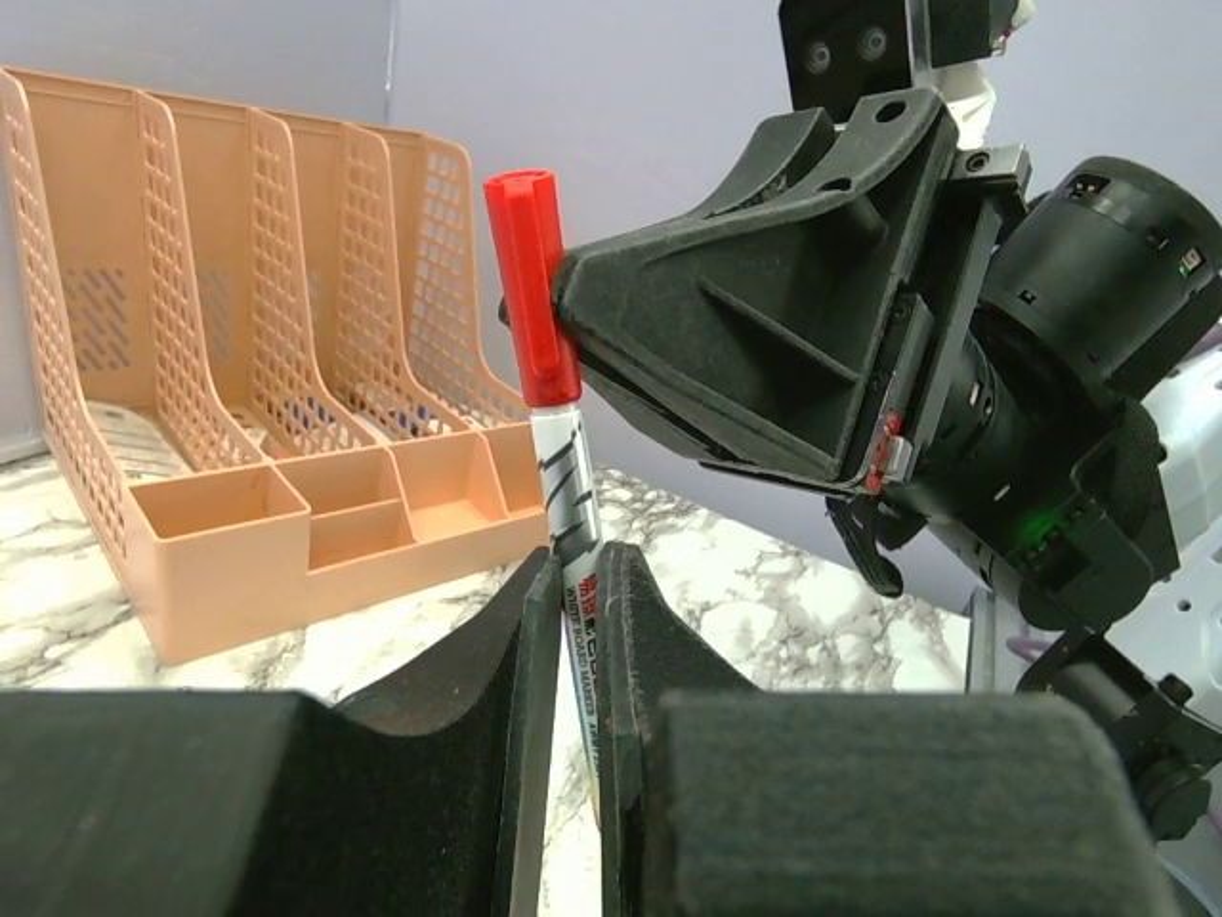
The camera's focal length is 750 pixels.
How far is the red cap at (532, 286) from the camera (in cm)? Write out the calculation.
Actual size ≈ 4.0 cm
Edge pixels: (518, 173), (548, 406)
Size in the image = √((548 - 518)² + (406 - 173)²) = 235 px
Distance from the camera = focal length × actual size / size in the image = 750 × 4.0 / 235 = 12.8 cm
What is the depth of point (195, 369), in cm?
55.1
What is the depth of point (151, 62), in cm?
57.8
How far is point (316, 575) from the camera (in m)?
0.469
